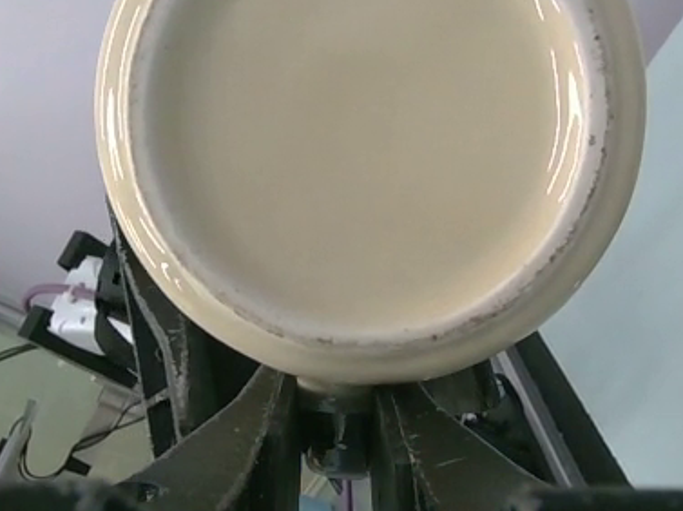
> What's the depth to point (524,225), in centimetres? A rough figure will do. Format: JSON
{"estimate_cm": 10}
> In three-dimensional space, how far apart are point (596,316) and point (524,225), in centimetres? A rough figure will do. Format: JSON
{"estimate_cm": 52}
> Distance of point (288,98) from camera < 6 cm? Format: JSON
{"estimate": false}
